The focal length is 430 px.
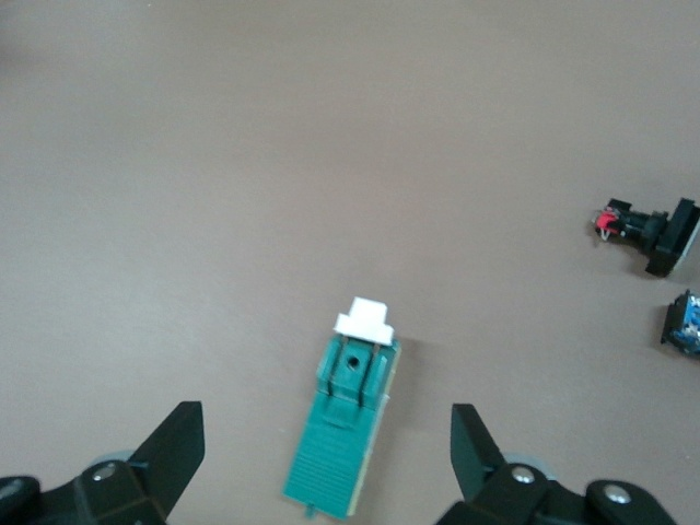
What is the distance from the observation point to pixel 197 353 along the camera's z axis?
1.141ft

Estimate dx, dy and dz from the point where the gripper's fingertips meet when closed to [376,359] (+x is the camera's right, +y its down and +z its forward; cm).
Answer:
(2.5, -0.3, 11.0)

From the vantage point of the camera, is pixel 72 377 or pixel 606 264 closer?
pixel 606 264

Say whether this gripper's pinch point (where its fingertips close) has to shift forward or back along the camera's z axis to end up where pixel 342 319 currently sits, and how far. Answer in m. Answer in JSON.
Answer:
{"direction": "forward", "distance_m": 0.125}

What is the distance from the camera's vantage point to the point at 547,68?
426 mm

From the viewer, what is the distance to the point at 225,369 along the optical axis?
1.110 feet

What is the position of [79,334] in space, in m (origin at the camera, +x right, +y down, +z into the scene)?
(-0.243, 0.059, 0.372)

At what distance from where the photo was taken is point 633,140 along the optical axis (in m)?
0.373

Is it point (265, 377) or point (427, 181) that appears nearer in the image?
point (265, 377)

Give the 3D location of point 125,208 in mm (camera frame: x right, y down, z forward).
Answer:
(-232, -60, 428)

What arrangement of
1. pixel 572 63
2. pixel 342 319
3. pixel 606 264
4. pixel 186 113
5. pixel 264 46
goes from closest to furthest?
pixel 342 319, pixel 606 264, pixel 572 63, pixel 186 113, pixel 264 46

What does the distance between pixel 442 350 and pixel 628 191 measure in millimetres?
209

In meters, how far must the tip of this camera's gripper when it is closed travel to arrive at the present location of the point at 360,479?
0.135

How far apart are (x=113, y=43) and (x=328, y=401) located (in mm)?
563

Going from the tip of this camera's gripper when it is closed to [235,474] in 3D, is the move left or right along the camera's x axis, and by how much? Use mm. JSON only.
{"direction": "left", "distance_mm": 74}

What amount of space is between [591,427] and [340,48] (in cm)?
44.8

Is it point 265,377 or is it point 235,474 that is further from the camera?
point 265,377

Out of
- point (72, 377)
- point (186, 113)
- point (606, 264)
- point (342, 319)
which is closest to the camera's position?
point (342, 319)

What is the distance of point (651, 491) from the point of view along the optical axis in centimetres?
26.2

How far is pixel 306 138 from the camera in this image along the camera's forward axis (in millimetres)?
433

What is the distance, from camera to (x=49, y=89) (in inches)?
21.04

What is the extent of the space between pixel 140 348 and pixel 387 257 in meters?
0.223

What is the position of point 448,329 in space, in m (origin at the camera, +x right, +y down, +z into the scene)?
(0.073, 0.048, 0.325)

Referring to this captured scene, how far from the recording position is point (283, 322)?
0.349 meters

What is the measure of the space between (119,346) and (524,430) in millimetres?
329

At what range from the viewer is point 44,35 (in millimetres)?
590

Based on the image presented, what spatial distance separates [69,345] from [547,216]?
0.427m
